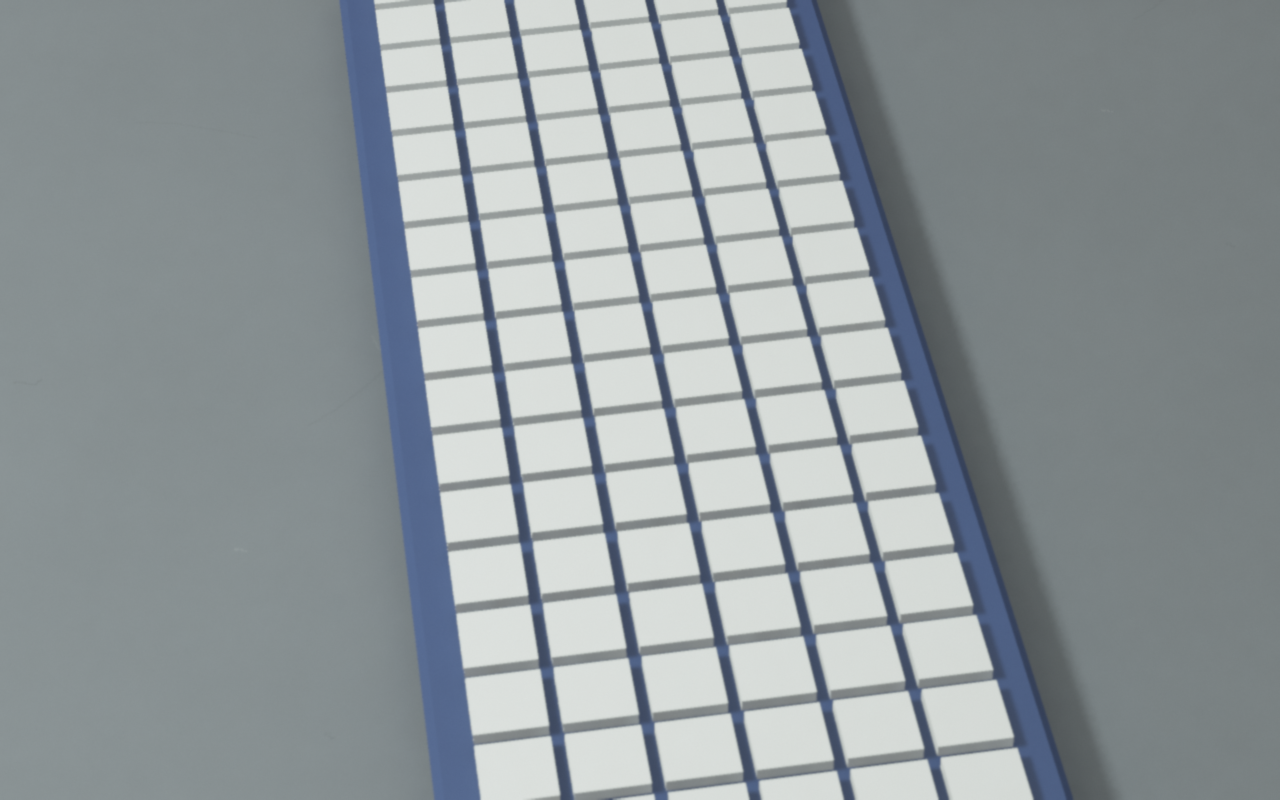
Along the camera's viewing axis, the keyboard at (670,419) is 698 millimetres out.
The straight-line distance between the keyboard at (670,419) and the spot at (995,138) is 150 millimetres.
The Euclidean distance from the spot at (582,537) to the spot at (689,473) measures 33 millimetres.
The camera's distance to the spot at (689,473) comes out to 684 millimetres.
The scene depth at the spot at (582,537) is 667 millimetres.
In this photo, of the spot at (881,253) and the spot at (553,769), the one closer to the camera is the spot at (553,769).
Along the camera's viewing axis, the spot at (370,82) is 797 millimetres out.
